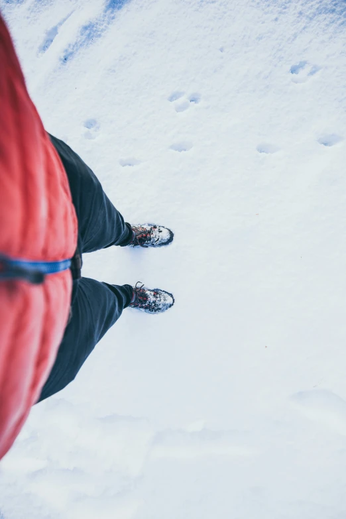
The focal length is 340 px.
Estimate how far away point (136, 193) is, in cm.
182.4
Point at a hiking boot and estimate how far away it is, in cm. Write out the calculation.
Pixel: (150, 299)
Edge pixels: (132, 296), (173, 303)
Apparent size = √((173 − 132)² + (303 − 296)²) = 42 px
True size ≈ 21.0 cm
Depth = focal length × true size / apparent size = 340 × 21.0 / 42 = 170.0 cm
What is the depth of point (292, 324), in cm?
170.1
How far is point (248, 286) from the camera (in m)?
1.728
